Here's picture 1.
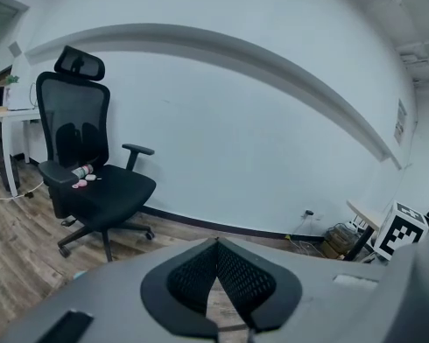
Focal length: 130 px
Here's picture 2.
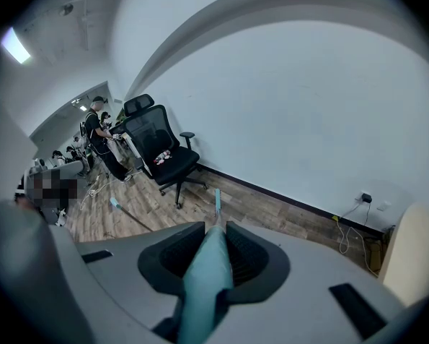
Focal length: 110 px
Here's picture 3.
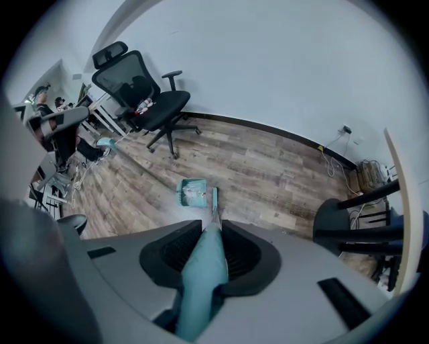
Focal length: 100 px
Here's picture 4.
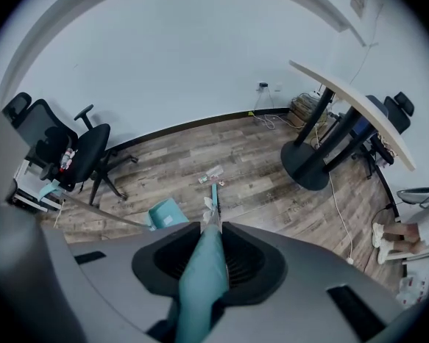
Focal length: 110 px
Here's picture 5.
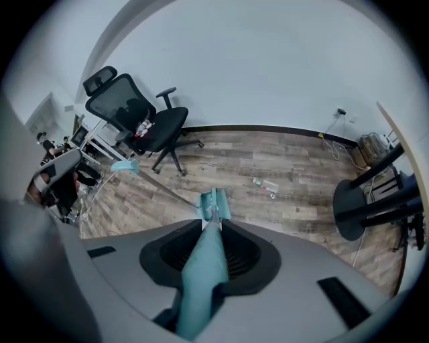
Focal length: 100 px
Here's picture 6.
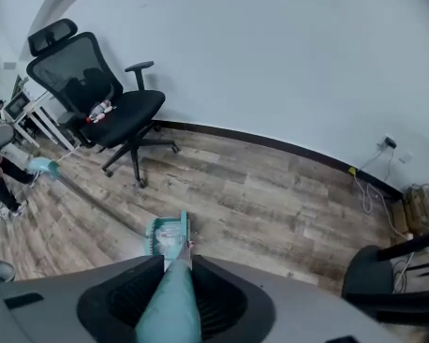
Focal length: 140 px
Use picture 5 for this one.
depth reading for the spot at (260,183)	794 millimeters
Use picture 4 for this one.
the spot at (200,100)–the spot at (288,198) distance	1147 millimeters
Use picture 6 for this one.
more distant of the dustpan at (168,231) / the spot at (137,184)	the spot at (137,184)
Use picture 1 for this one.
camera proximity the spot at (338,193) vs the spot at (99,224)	the spot at (99,224)
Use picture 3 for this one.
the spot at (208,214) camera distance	755 millimeters
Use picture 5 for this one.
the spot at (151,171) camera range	1183 millimeters
